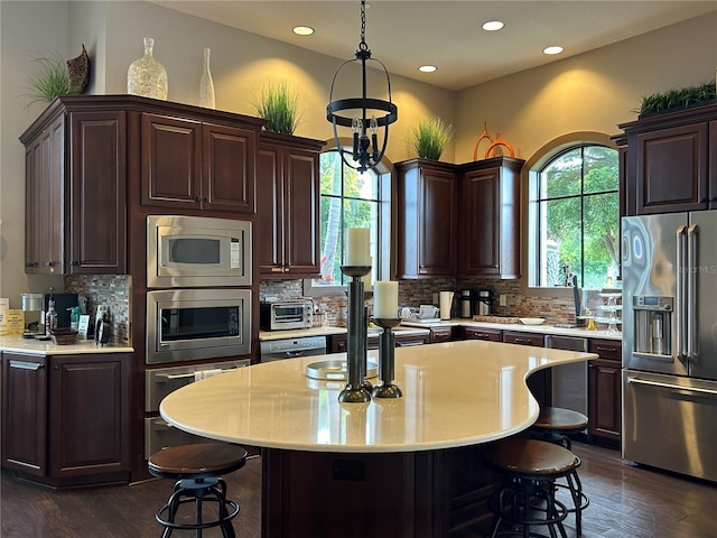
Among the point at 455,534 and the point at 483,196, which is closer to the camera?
the point at 455,534

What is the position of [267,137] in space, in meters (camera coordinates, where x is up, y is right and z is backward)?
(1.07, -0.74, -4.84)

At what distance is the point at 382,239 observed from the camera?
20.6ft

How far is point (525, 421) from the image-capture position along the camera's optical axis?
1.88 m

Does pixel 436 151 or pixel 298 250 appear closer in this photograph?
pixel 298 250

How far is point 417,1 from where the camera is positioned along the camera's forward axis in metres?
4.60

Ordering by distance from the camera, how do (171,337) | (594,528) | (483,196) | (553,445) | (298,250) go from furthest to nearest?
(483,196) > (298,250) > (171,337) > (594,528) > (553,445)

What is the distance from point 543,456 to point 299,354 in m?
2.57

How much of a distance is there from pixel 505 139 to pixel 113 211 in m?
4.14

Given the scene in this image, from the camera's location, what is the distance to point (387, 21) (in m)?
4.96

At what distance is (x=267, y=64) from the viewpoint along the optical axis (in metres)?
5.34

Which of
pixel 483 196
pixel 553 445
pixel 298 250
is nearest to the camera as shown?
pixel 553 445

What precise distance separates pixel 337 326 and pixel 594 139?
9.78ft

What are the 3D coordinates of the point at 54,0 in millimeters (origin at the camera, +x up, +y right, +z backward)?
(2199, -2493, -4895)

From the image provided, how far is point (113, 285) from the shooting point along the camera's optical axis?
4.16m

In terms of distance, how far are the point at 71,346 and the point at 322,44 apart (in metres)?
3.38

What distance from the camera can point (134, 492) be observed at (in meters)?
3.73

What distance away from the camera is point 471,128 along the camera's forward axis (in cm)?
676

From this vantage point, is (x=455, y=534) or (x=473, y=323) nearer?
(x=455, y=534)

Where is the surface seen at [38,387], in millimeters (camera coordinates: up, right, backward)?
(-746, -2018, -3768)

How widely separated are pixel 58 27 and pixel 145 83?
56.1 inches

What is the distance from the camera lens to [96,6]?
451 cm

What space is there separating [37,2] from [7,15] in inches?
10.3
